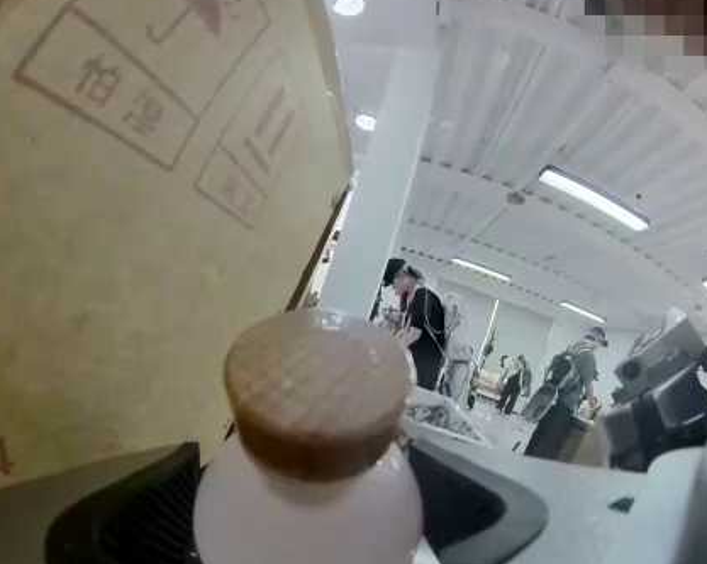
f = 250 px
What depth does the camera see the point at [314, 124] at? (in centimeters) About 14.3 centimeters.
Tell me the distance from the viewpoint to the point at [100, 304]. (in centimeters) Depth: 5.4 centimeters.
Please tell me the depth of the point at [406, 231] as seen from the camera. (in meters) That's 5.054 meters.
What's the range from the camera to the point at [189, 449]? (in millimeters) It's 74 millimeters away.
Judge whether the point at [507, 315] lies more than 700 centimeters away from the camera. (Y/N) N
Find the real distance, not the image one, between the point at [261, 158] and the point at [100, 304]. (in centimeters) I'd say 9.1 centimeters.
